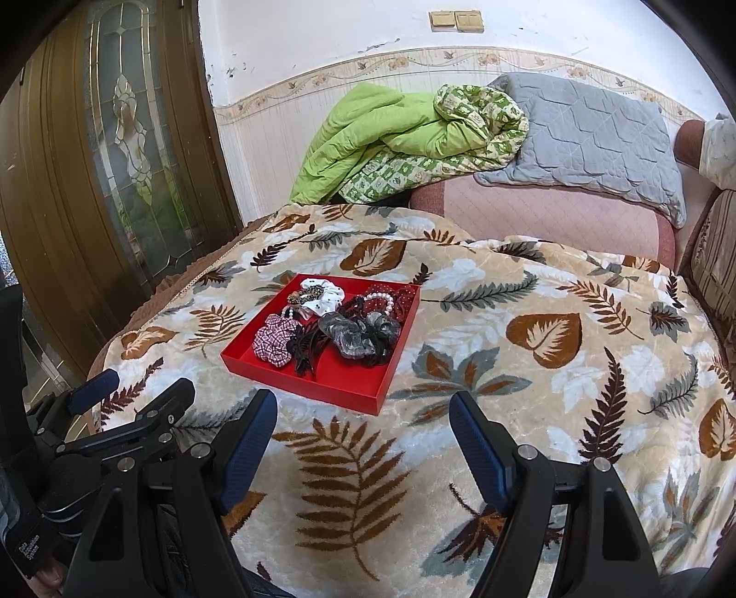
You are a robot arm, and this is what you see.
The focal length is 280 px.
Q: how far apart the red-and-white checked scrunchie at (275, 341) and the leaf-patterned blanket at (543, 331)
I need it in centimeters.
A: 40.8
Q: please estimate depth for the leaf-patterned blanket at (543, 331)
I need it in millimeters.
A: 380
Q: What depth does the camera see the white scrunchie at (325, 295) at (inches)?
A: 18.7
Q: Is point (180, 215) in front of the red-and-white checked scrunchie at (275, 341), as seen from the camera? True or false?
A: False.
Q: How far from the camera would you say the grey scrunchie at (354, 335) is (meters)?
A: 0.353
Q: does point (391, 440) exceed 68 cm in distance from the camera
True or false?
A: False.
